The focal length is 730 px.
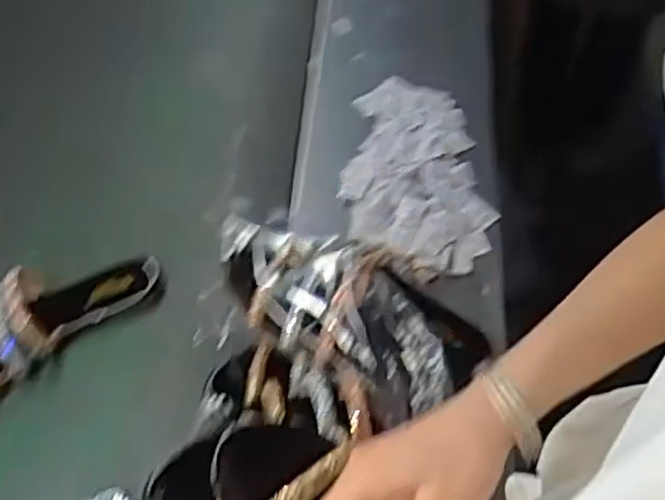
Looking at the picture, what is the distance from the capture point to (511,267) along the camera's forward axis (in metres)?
1.606

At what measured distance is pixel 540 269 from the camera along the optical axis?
5.326ft

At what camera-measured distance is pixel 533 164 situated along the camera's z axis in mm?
1489

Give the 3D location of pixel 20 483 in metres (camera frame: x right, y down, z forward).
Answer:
(-0.317, 0.242, 0.793)

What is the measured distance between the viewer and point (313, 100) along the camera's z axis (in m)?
1.015

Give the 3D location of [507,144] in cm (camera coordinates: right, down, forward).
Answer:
(35.8, -21.2, 143.8)

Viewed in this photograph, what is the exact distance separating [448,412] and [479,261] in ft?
1.413

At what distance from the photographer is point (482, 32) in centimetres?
120.9

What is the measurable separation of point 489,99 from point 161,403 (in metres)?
0.841

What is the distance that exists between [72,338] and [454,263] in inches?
16.25

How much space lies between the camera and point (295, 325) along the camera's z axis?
2.044 feet

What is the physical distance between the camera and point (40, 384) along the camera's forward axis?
79.8 cm

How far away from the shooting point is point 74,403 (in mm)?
799

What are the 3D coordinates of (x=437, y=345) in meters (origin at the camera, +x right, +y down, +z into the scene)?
(0.092, 0.081, 0.614)

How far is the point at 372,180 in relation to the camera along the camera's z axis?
0.855 m
